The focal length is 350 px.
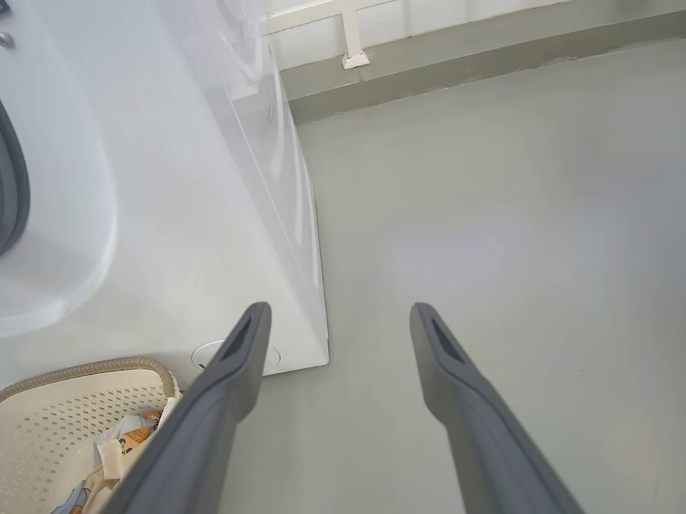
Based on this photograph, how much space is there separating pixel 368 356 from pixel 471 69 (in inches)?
31.68

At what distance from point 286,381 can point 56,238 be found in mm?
319

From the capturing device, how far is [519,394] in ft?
1.33

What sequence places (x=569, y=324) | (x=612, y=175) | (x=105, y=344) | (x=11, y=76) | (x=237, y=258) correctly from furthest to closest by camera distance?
(x=612, y=175) > (x=569, y=324) > (x=105, y=344) > (x=237, y=258) > (x=11, y=76)

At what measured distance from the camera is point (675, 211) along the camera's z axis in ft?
1.73

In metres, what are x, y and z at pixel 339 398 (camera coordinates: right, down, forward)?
(-0.003, 0.184, 0.446)

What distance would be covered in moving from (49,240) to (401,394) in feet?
1.32

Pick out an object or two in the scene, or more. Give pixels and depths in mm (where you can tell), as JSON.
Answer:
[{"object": "white wall", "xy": [443, 15]}, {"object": "grey rubber gasket", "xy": [8, 143], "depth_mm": 220}]

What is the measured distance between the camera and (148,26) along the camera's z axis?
0.556ft

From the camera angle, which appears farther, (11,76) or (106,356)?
(106,356)

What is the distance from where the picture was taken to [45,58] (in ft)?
0.61

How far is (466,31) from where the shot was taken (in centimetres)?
97.5

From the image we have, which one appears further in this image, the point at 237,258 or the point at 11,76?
the point at 237,258

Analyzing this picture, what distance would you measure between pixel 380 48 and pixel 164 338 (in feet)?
3.28

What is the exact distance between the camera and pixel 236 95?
10.70 inches

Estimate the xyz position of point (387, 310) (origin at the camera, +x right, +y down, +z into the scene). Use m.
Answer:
(0.068, 0.081, 0.518)

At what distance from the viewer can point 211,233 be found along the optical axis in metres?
0.27

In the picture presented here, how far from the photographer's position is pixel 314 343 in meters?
0.42
